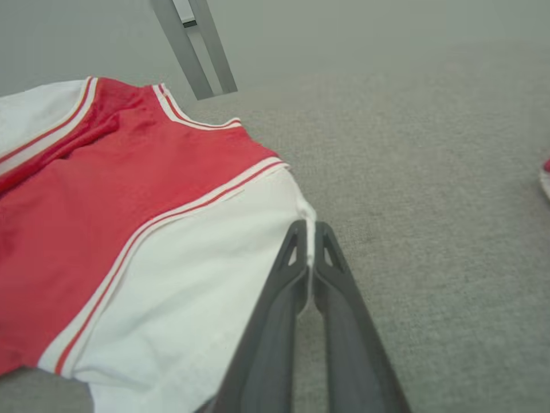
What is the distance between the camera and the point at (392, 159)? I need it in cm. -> 18.4
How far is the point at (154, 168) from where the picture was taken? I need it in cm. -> 21.1
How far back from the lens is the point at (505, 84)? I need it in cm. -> 22.3
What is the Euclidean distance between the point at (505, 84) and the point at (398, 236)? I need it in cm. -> 19.8
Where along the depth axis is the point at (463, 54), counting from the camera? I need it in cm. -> 27.8
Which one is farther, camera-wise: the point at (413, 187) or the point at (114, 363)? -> point at (413, 187)
